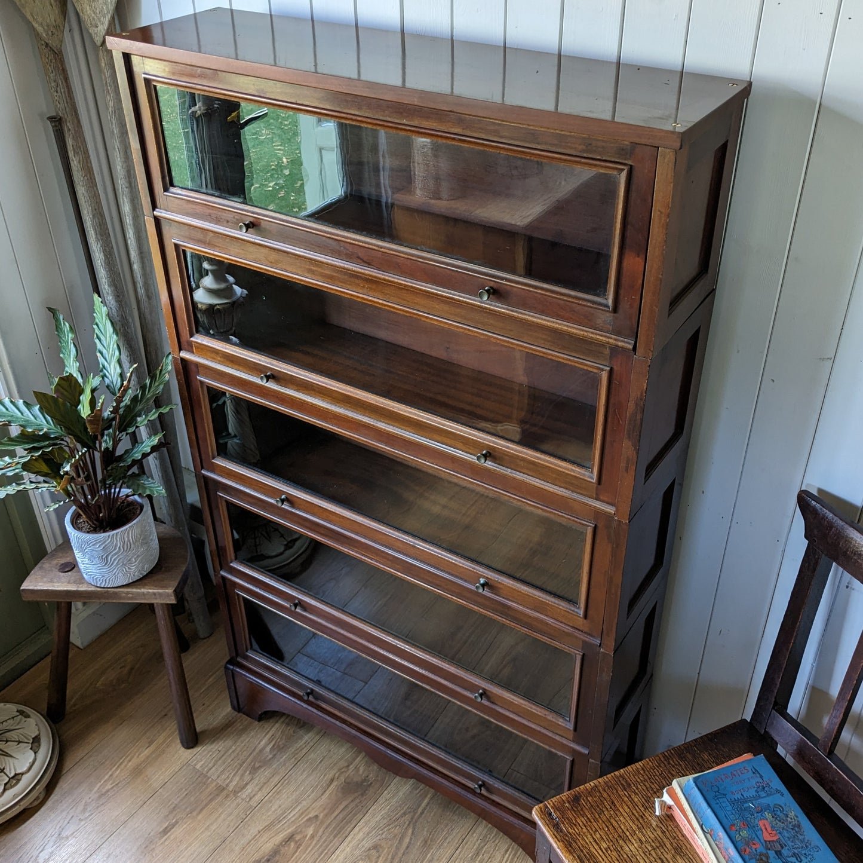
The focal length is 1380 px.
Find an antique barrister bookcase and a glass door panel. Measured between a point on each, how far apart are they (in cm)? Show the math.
Antique barrister bookcase: at (435, 378), depth ≈ 216.6 cm
Glass door panel: at (401, 186), depth ≈ 202.7 cm
Offset in the image plane ≈ 28.1 cm
Depth offset = 216.6 - 202.7 = 13.9 cm
Distance = sqrt(offset in the image plane^2 + depth offset^2) = sqrt(28.1^2 + 13.9^2) = 31.3 cm
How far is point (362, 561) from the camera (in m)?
2.47
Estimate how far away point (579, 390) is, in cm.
200.7
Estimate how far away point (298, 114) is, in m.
2.04
